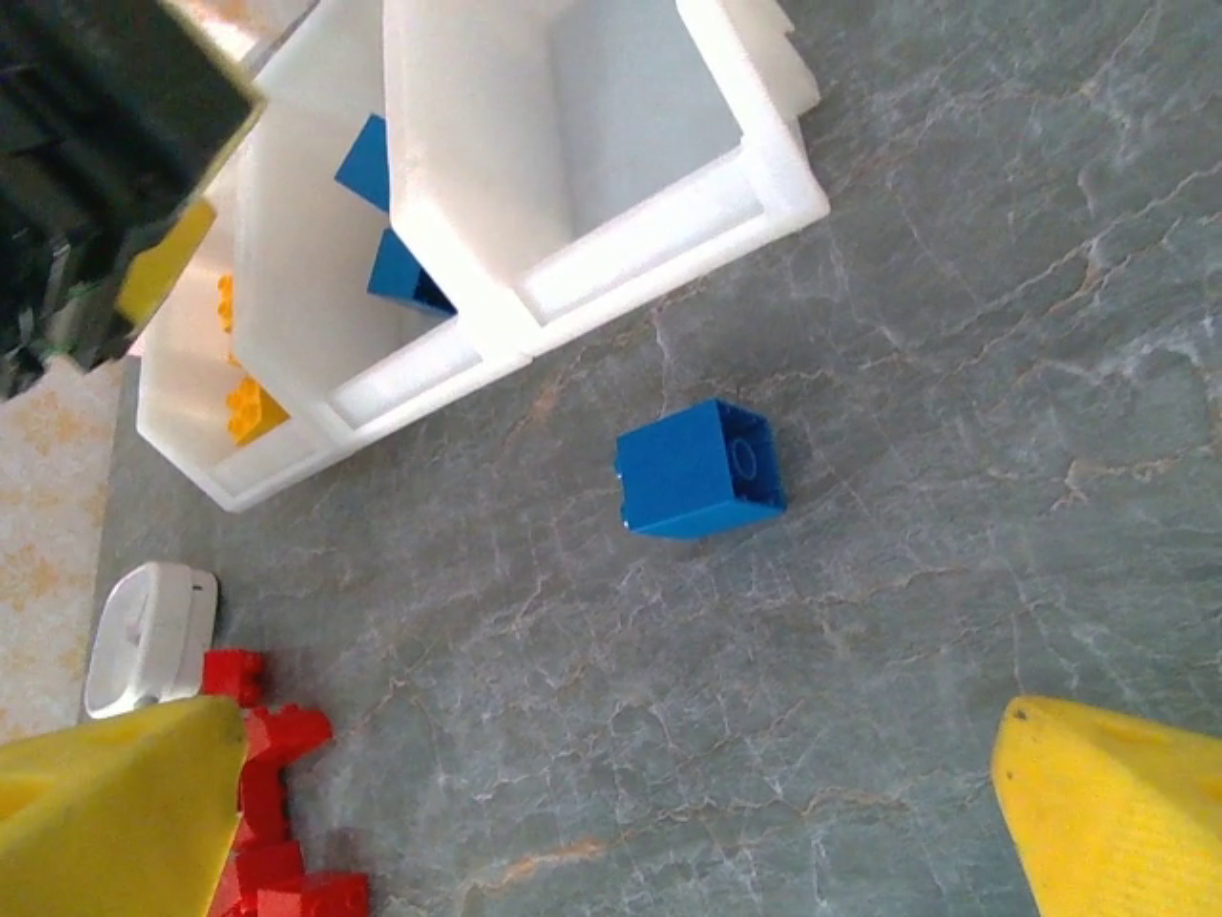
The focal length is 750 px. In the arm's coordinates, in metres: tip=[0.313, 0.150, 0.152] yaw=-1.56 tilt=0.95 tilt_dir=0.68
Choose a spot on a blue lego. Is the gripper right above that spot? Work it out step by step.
Blue lego: pixel (697, 472)
Spot straight below the gripper: (962, 680)
Offset right in the image ~ -0.056 m
Offset up in the image ~ 0.058 m
Image right, in the arm's axes = (cos(yaw), sin(yaw)) = (cos(-1.56), sin(-1.56)) = (0.011, -1.000)
Image up, in the arm's axes = (-sin(yaw), cos(yaw)) = (1.000, 0.011)
Move = offset right * image right + offset up * image up = -0.056 * (0.011, -1.000) + 0.058 * (1.000, 0.011) = (0.057, 0.057) m
Goal = tip + move = (0.313, 0.150) + (0.057, 0.057) = (0.370, 0.207) m
Length of the move = sqrt(0.057**2 + 0.057**2) = 0.081 m
Lined up (within 0.02 m)? 0.081 >= 0.02, so no
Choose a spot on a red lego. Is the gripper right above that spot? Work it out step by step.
Red lego: pixel (231, 669)
Spot straight below the gripper: (962, 680)
Offset right in the image ~ -0.363 m
Offset up in the image ~ -0.006 m
Image right, in the arm's axes = (cos(yaw), sin(yaw)) = (cos(-1.56), sin(-1.56)) = (0.011, -1.000)
Image up, in the arm's axes = (-sin(yaw), cos(yaw)) = (1.000, 0.011)
Move = offset right * image right + offset up * image up = -0.363 * (0.011, -1.000) + (-0.006) * (1.000, 0.011) = (-0.010, 0.363) m
Goal = tip + move = (0.313, 0.150) + (-0.010, 0.363) = (0.303, 0.513) m
Length of the move = sqrt((-0.010)**2 + 0.363**2) = 0.363 m
Lined up (within 0.02 m)? 0.363 >= 0.02, so no
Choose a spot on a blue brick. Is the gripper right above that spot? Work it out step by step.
Blue brick: pixel (396, 277)
Spot straight below the gripper: (962, 680)
Offset right in the image ~ -0.208 m
Offset up in the image ~ 0.166 m
Image right, in the arm's axes = (cos(yaw), sin(yaw)) = (cos(-1.56), sin(-1.56)) = (0.011, -1.000)
Image up, in the arm's axes = (-sin(yaw), cos(yaw)) = (1.000, 0.011)
Move = offset right * image right + offset up * image up = -0.208 * (0.011, -1.000) + 0.166 * (1.000, 0.011) = (0.164, 0.210) m
Goal = tip + move = (0.313, 0.150) + (0.164, 0.210) = (0.477, 0.360) m
Length of the move = sqrt(0.164**2 + 0.210**2) = 0.266 m
Lined up (within 0.02 m)? 0.266 >= 0.02, so no
